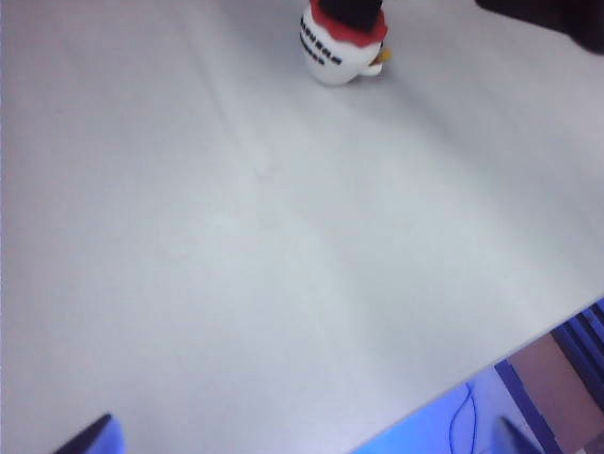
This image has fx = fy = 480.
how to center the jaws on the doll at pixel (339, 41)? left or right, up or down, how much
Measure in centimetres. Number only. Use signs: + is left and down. +0.0, -3.7
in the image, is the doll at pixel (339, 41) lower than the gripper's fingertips no
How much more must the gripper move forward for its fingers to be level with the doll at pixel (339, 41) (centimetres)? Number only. 24.4
